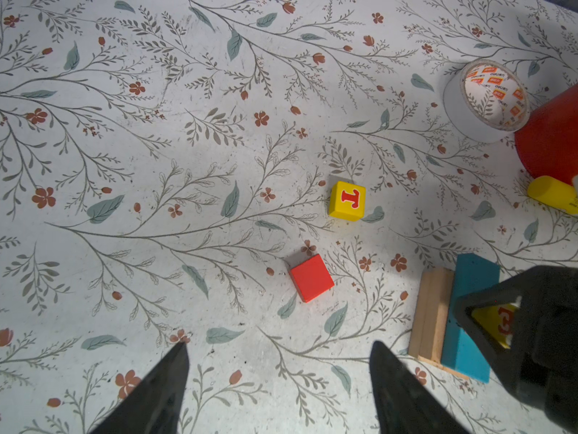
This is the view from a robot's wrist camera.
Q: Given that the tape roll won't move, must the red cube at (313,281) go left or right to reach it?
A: Right
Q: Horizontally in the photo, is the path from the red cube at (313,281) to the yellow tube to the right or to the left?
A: Right
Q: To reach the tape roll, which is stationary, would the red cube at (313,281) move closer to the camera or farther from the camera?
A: Farther
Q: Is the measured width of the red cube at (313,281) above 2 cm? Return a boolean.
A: True
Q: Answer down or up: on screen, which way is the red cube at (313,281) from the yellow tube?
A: Down
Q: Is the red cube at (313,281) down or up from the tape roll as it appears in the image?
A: Down
